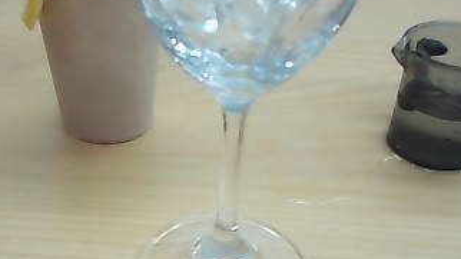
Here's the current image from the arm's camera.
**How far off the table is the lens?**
Approximately 202 millimetres.

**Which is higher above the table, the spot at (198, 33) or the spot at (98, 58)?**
The spot at (198, 33).

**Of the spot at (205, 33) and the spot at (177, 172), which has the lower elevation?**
The spot at (177, 172).

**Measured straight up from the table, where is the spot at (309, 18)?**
Approximately 128 millimetres.

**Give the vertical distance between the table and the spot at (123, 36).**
Approximately 65 millimetres.

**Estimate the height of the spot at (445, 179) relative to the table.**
Approximately 0 millimetres.

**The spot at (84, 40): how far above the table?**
Approximately 65 millimetres.

